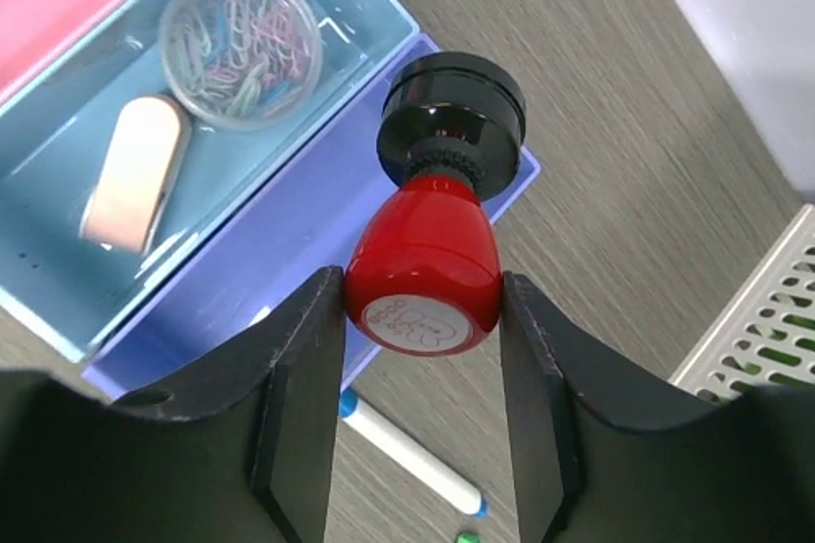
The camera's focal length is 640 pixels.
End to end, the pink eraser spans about 6.2 cm.
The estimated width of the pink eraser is 2.5 cm.
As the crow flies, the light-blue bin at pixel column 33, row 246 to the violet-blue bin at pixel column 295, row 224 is 10.5 cm.
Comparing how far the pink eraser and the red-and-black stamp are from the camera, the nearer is the red-and-black stamp.
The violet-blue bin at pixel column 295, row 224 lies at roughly 29.7 cm from the camera.
